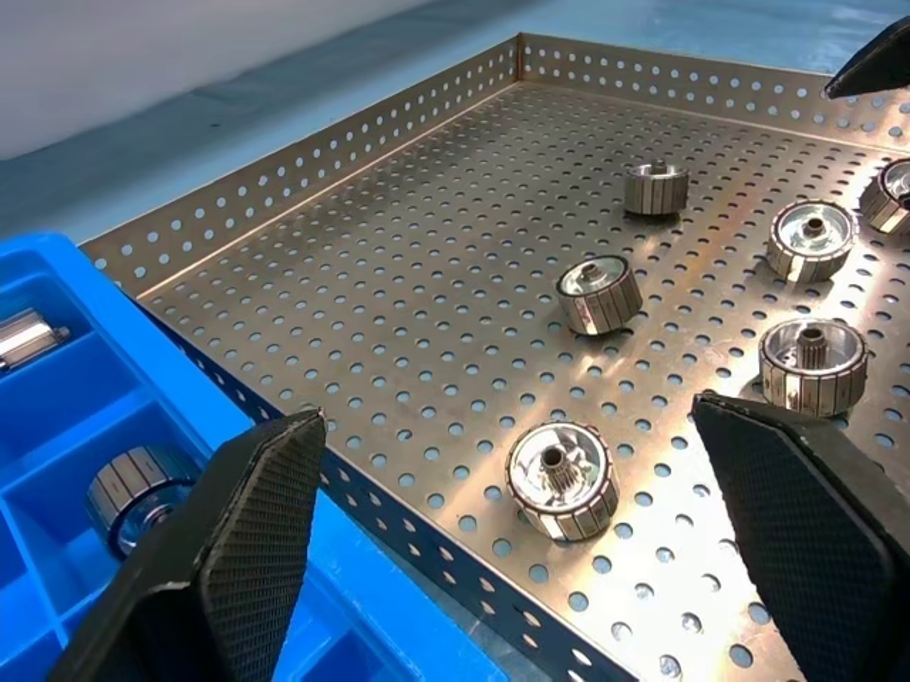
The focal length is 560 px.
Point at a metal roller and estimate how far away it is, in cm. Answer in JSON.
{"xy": [599, 291], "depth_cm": 26.4}
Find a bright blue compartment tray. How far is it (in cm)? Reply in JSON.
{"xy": [54, 415], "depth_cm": 22.3}
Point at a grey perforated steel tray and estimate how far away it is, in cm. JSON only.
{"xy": [364, 273], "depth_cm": 33.5}
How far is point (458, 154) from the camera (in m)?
0.43
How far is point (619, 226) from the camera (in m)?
0.35
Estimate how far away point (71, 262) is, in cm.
23.5
